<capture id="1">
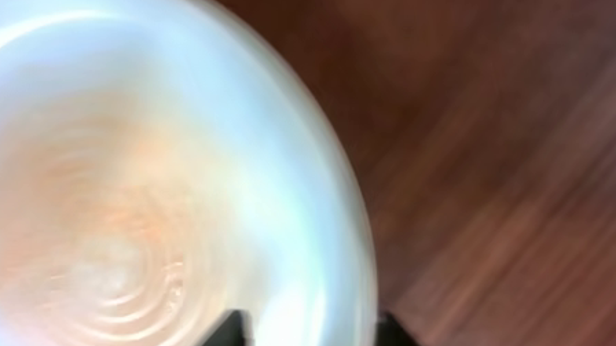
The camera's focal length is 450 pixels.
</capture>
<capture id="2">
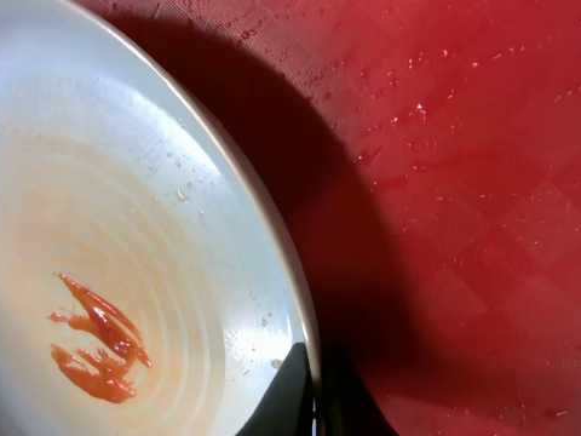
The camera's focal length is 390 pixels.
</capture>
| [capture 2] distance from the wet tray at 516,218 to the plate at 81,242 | 11.4 cm |
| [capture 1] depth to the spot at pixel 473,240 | 13.2 cm |
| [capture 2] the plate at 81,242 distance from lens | 11.7 cm |
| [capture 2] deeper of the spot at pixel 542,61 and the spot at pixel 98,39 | the spot at pixel 98,39 |
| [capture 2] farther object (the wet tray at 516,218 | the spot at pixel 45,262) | the spot at pixel 45,262 |
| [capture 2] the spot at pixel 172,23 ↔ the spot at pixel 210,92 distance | 2.0 cm |
